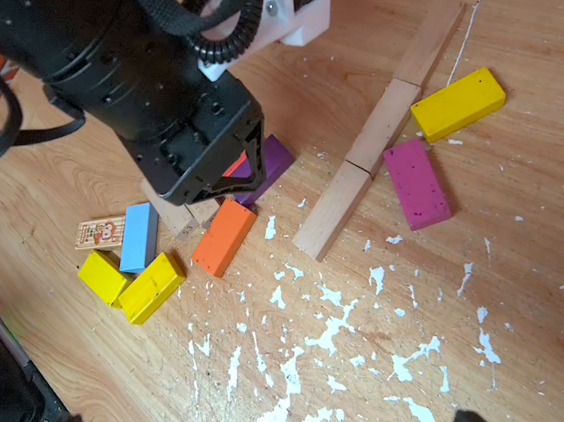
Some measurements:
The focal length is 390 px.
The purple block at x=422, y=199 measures 2.9 centimeters across.
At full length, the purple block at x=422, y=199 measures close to 6.2 centimeters.
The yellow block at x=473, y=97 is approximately 3.2 centimeters in width.
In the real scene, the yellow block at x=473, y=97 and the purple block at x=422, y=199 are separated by 8.3 centimeters, point to point.
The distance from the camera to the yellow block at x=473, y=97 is 29.3 centimeters.
